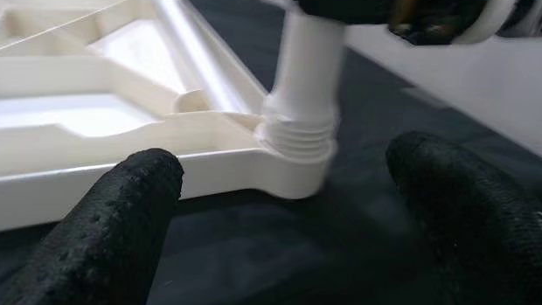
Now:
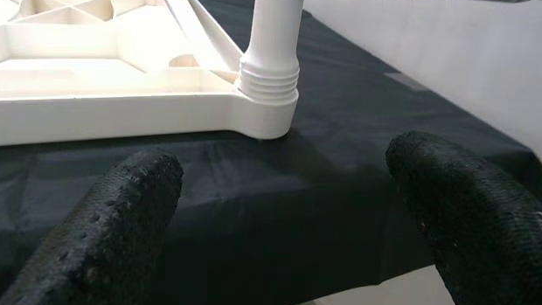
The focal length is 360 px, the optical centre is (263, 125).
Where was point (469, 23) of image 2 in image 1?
hidden
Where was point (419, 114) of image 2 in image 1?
[447, 141]
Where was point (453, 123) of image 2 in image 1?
[484, 149]
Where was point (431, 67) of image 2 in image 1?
[450, 81]
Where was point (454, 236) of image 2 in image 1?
on the gripper
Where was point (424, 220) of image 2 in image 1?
on the gripper
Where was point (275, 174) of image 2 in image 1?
[314, 245]
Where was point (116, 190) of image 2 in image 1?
on the gripper
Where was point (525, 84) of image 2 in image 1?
out of view
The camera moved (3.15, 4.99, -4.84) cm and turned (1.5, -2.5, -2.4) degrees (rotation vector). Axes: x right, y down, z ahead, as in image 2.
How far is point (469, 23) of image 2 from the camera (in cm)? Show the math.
Same point in image 1: hidden, so can't triangulate
Estimated depth ≈ 47.1 cm
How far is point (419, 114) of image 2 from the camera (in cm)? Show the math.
Same point in image 1: (447, 141)
Lens distortion: small
Without the rotation = (447, 141) rotated by (-1.5, 2.5, 2.4) degrees = (467, 159)
Disparity in x = 467 - 419 = 48 px
Pixels from centre = 467 - 263 = 204 px
Depth = (focal length × move right - pixels from centre × move ahead) / disparity = (360 × 3.15 - 204 × (-4.84)) / 48 = (1134 - (-987.36)) / 48 = 2121.36 / 48 = 44.2 cm
